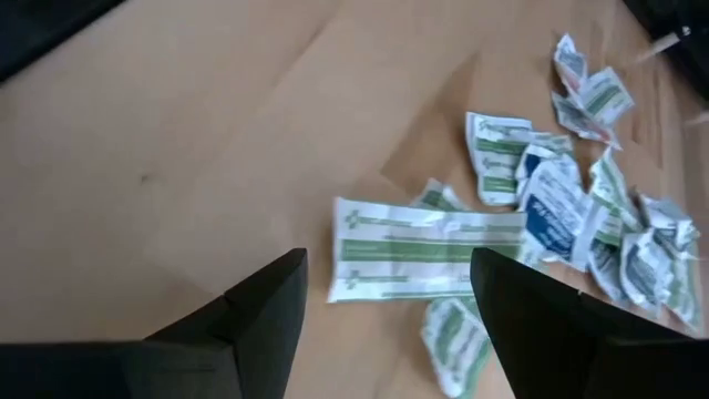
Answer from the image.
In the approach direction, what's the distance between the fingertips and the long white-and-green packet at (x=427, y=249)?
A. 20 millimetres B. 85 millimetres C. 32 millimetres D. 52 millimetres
C

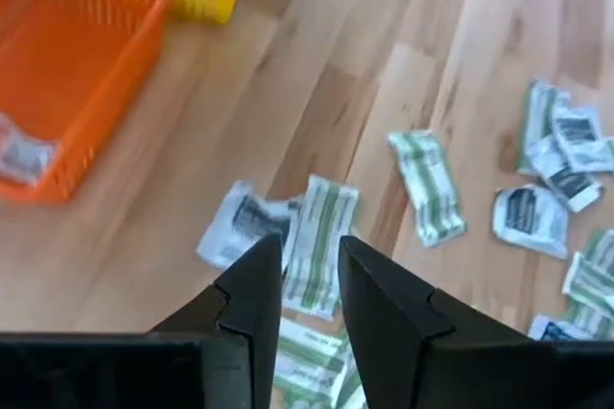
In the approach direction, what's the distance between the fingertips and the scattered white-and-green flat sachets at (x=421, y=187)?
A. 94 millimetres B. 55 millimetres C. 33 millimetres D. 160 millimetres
D

